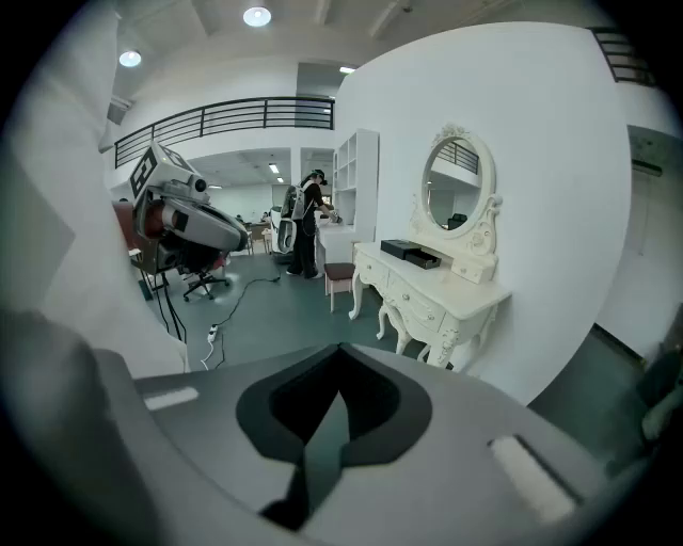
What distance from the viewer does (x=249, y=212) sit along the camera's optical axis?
4.38 m

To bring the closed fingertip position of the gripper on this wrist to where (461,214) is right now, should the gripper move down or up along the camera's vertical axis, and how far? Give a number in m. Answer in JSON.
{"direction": "up", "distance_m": 0.388}

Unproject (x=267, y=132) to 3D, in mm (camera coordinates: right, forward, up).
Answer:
(-1573, 2660, 2939)

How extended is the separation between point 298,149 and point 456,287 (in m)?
3.87

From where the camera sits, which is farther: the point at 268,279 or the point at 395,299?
the point at 268,279

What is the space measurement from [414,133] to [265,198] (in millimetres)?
4543

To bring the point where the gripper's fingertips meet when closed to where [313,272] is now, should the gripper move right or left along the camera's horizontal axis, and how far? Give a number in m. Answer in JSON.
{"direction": "left", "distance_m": 0.403}

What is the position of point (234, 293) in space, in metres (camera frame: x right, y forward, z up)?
(-1.447, 1.951, -0.325)

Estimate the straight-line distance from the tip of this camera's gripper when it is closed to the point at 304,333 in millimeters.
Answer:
1422

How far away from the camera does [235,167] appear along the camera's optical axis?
3732mm

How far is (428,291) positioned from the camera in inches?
24.16

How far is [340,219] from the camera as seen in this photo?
7.847 ft

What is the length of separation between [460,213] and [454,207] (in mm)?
68

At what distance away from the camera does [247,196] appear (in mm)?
4191

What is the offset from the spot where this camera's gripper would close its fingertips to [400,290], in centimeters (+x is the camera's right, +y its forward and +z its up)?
(31.6, 69.6, -5.4)

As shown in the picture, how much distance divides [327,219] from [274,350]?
2.40m

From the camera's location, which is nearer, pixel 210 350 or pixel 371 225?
pixel 210 350

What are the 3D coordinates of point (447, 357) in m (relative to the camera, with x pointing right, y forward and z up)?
(0.439, 0.546, -0.362)

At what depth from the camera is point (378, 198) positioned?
68.78 inches

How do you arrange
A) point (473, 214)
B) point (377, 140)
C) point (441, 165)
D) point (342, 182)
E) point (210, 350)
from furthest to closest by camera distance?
point (342, 182), point (377, 140), point (210, 350), point (441, 165), point (473, 214)

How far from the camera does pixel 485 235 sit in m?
0.67

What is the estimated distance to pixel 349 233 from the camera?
1814 millimetres

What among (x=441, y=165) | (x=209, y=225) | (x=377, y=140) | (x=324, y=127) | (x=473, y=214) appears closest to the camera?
(x=209, y=225)

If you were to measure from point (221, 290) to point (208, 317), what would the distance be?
0.64 meters

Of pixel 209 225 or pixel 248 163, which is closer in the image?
pixel 209 225

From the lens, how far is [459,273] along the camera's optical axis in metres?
0.73

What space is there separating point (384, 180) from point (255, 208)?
13.969ft
